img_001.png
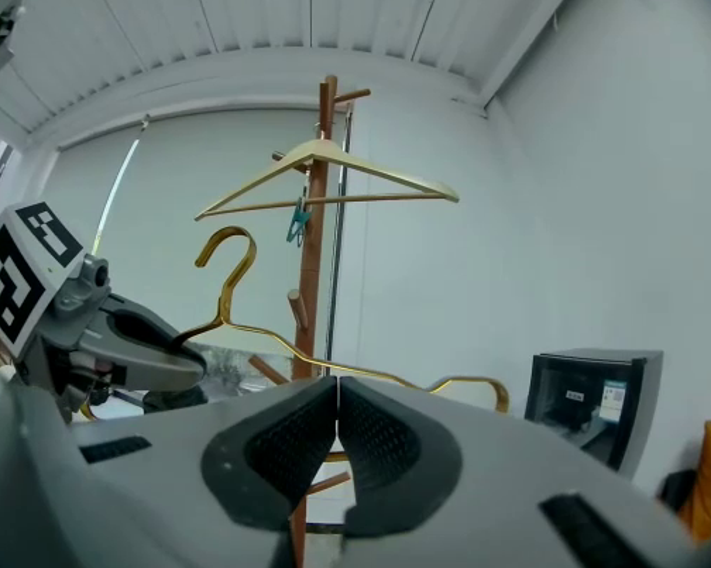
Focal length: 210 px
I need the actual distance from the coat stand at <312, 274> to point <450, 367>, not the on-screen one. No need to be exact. 0.89 m or so.
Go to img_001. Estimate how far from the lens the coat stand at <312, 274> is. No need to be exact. I'd say 0.34 m.
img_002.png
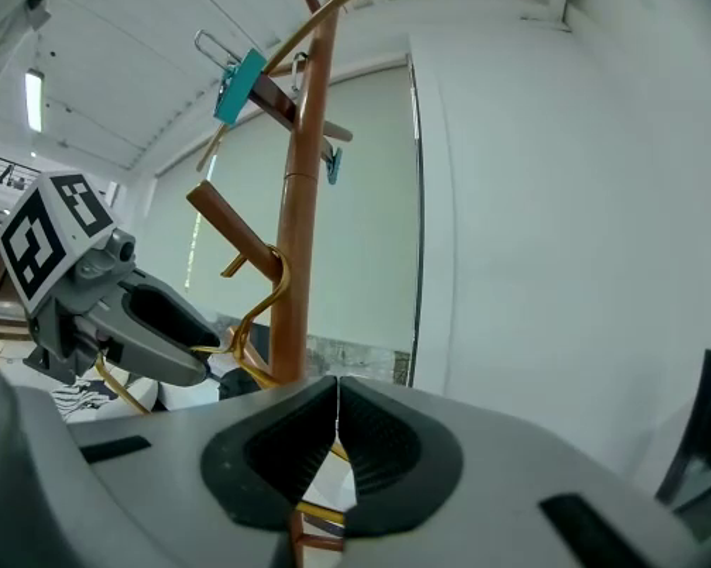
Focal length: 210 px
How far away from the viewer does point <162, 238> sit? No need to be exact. 1.80 m, roughly.
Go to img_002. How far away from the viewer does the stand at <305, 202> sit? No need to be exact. I'd estimate 0.18 m.
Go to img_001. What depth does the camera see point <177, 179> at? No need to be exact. Estimated at 1.05 m.
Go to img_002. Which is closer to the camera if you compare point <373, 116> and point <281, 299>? Point <281, 299> is in front.
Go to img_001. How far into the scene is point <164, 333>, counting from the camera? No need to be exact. Depth: 0.15 m.
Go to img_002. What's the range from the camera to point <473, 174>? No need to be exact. Around 0.64 m.
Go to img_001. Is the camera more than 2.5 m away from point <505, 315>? no
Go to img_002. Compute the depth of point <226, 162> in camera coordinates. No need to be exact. Point <226, 162> sits about 1.46 m away.
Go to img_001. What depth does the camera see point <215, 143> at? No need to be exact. Close to 1.12 m.
